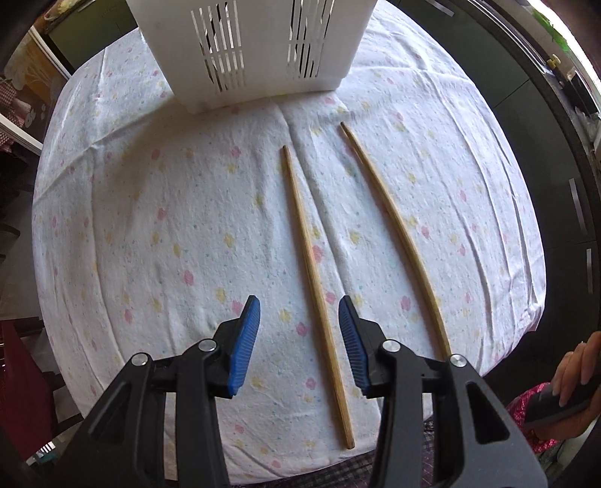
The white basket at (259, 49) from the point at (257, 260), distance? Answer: Approximately 13.7 centimetres.
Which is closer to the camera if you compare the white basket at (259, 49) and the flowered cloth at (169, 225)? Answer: The white basket.
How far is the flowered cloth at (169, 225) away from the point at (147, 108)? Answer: Approximately 12.1 centimetres.
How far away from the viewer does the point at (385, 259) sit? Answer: Approximately 15.1 centimetres.
